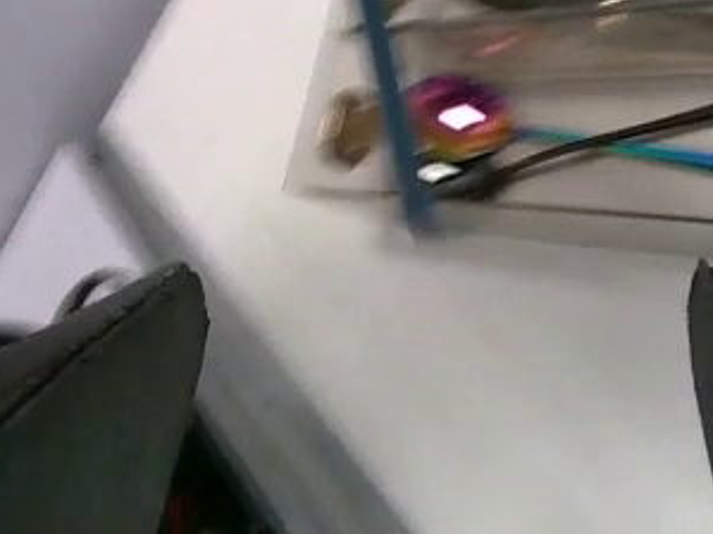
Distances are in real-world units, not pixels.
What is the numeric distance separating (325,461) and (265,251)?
13.5 centimetres

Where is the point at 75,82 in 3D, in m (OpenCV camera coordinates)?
(-0.213, -0.142, 0.736)

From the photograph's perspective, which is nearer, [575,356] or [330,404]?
[575,356]

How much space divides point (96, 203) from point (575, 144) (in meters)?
0.418

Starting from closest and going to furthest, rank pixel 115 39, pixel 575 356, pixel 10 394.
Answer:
pixel 10 394 → pixel 575 356 → pixel 115 39

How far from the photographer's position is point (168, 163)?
25.86 inches

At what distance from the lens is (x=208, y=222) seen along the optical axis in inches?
23.67

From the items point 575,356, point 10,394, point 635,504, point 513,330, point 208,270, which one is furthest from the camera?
point 208,270

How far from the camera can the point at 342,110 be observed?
45.0 cm

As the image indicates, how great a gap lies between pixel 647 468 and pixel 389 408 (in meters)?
0.140

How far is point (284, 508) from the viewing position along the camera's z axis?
482 millimetres

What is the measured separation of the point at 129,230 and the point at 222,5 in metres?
0.167

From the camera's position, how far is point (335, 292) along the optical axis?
49.8cm

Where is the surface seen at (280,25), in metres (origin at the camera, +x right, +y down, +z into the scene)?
(-0.048, -0.154, 0.596)

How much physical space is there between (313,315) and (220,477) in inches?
3.76

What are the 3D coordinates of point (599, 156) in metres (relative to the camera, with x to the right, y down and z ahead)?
(0.104, -0.047, 0.387)

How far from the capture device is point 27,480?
0.100 meters

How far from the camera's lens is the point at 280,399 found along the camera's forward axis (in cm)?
51.1

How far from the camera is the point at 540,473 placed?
1.242 ft

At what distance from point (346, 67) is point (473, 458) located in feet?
0.651

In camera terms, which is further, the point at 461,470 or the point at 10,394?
the point at 461,470

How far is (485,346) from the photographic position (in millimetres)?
414

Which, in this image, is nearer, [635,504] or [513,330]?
[635,504]
